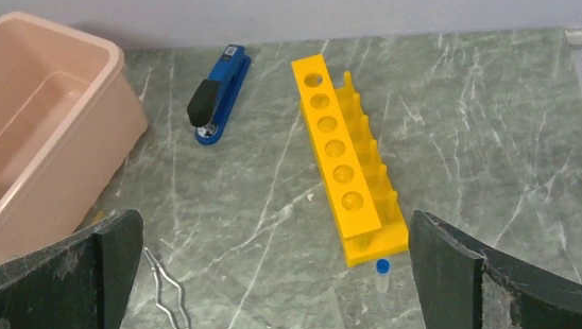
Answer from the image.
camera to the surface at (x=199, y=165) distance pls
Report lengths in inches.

Close to 24.3 inches.

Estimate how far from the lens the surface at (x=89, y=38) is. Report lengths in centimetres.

Around 55.1 centimetres.

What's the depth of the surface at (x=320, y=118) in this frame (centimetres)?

51.2 centimetres.

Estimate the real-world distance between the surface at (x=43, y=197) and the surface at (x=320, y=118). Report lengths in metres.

Straight line: 0.320 metres.

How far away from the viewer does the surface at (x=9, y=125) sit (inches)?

Looks like 25.5 inches.

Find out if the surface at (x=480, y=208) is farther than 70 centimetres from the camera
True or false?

False

